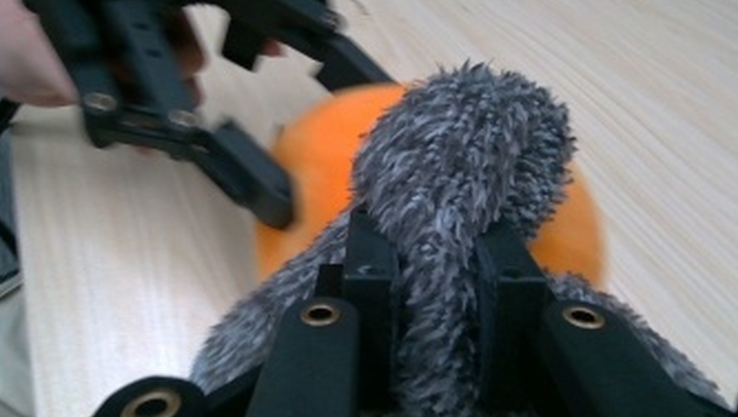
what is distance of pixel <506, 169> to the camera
3.5 inches

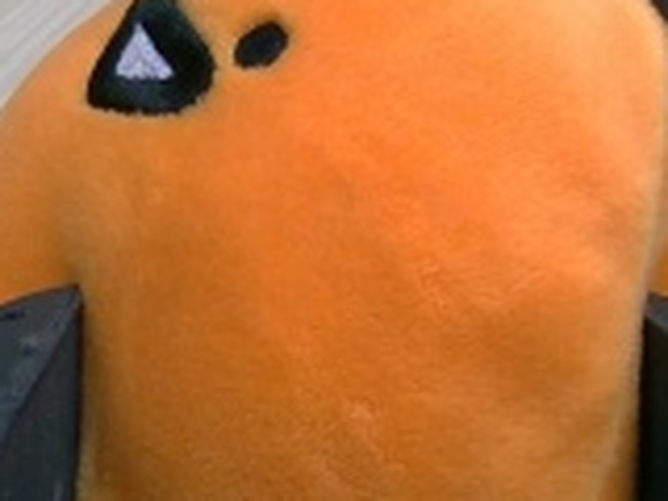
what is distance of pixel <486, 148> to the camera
3.1 inches

